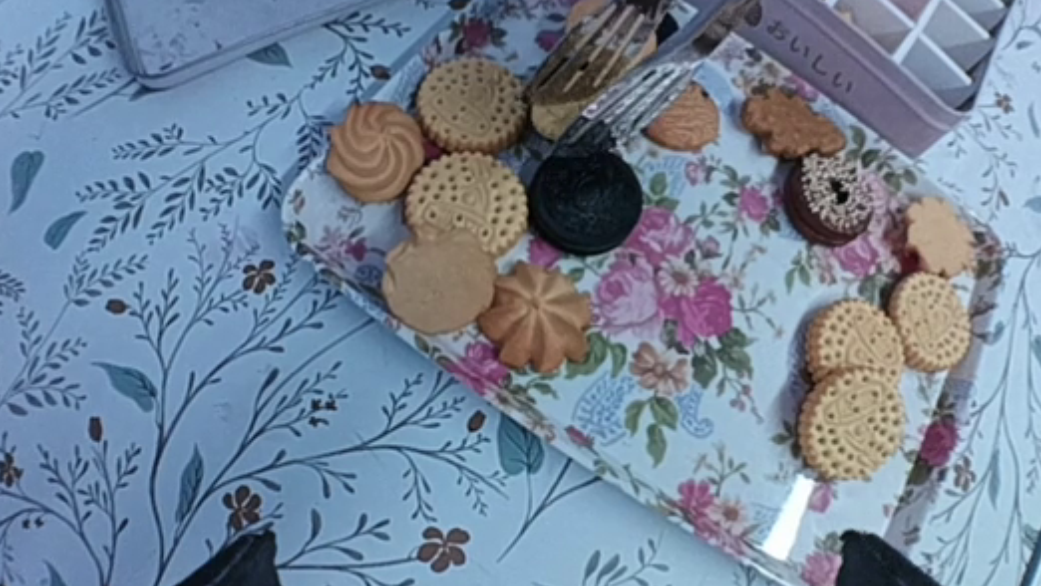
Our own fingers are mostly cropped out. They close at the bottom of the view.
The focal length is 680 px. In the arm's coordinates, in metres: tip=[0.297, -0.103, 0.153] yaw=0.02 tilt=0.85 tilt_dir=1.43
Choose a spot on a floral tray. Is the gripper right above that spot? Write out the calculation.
Floral tray: pixel (685, 395)
Where the gripper would land: (488, 534)
Offset right in the picture ≈ 0.077 m
Offset up in the picture ≈ 0.053 m
Picture right, in the arm's axes = (cos(yaw), sin(yaw)) = (cos(0.02), sin(0.02)) = (1.000, 0.020)
Picture up, in the arm's axes = (-sin(yaw), cos(yaw)) = (-0.020, 1.000)
Move = offset right × picture right + offset up × picture up = 0.077 × (1.000, 0.020) + 0.053 × (-0.020, 1.000) = (0.076, 0.055) m
New position = tip + move = (0.297, -0.103) + (0.076, 0.055) = (0.373, -0.048) m
Length of the move = √(0.076² + 0.055²) = 0.094 m
Lined up (within 0.02 m)? 0.094 ≥ 0.02, so no
